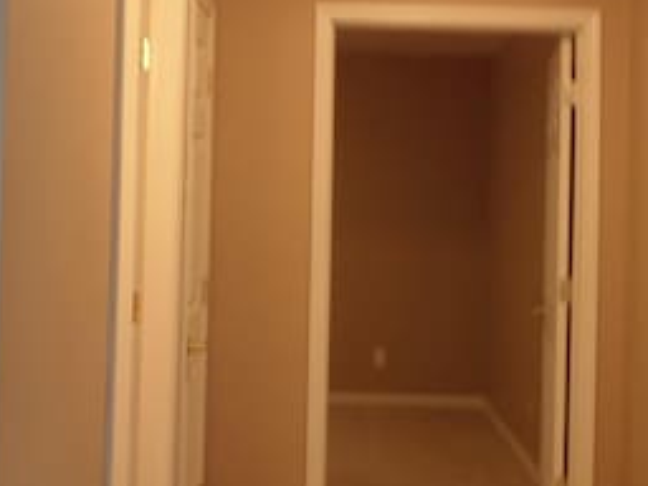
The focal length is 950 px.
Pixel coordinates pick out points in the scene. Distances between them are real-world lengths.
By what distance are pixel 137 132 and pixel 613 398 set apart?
2007 mm

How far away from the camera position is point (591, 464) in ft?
11.7

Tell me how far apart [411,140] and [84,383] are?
5.27 m

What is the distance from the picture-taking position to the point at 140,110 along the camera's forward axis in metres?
2.85

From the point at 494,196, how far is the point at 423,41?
123 cm

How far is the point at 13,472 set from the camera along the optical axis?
1485 millimetres

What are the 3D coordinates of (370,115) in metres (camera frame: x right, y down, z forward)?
(0.35, -0.95, 6.91)

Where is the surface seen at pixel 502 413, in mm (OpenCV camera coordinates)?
(1171, 1112, 6226)

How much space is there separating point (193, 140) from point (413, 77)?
406 centimetres

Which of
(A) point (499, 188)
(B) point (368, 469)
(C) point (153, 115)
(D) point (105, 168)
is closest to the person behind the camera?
(D) point (105, 168)

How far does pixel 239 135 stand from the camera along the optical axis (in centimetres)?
352

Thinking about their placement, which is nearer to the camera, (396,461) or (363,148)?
(396,461)

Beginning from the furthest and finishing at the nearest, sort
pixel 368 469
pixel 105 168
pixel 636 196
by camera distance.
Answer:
pixel 368 469, pixel 636 196, pixel 105 168

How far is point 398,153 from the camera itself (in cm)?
692

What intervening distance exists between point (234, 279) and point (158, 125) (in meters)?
0.86

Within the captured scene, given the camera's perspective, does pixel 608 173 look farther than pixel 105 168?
Yes

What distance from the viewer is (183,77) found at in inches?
113

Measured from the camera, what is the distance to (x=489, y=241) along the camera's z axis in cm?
687

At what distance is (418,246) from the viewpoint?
274 inches

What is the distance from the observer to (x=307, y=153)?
3521mm

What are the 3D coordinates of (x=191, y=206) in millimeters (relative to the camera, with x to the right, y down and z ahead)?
(-431, -122, 3081)

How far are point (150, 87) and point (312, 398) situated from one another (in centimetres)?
134

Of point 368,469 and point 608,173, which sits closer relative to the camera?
point 608,173
